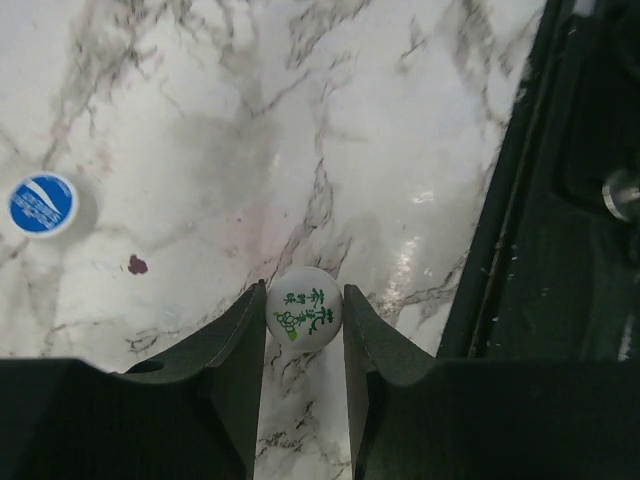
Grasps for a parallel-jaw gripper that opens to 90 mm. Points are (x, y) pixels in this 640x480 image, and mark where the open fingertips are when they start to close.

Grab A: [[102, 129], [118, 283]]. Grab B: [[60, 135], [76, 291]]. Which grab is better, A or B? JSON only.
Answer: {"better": "B", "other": "slips"}

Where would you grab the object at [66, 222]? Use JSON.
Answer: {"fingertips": [[27, 263], [88, 162]]}

